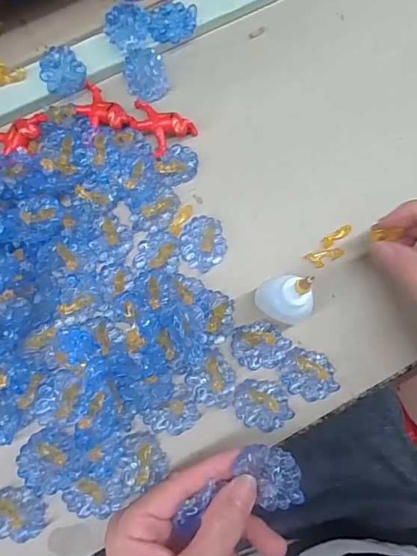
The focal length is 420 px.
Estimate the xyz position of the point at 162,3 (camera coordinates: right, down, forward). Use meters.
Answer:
(-0.034, -0.205, 0.313)

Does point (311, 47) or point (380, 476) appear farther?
point (380, 476)

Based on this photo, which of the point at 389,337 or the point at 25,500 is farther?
the point at 389,337

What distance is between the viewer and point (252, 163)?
0.310 meters

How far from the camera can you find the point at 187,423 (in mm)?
272

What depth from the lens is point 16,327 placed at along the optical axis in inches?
10.32

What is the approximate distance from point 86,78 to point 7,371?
21.2 cm

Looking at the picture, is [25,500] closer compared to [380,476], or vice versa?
[25,500]

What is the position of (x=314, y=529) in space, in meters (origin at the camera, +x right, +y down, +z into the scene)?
(0.094, 0.222, 0.372)

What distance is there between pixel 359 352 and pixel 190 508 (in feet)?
0.489

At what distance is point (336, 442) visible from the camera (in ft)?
1.272

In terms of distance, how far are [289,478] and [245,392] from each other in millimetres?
61

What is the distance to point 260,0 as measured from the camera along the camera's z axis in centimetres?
32.5

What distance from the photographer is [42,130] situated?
0.302 meters

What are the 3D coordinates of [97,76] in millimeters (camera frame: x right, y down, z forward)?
(-82, -149, 309)

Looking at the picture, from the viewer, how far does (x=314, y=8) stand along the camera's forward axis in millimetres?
331

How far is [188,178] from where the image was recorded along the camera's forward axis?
30.2cm

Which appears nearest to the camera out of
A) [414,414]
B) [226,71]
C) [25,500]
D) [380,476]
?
[25,500]

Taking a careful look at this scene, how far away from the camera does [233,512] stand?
21.0 centimetres

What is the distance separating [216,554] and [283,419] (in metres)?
0.096

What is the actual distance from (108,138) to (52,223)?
0.073 meters

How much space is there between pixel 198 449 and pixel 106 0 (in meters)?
0.328

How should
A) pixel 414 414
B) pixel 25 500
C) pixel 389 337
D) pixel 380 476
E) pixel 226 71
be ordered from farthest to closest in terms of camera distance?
pixel 414 414
pixel 380 476
pixel 226 71
pixel 389 337
pixel 25 500
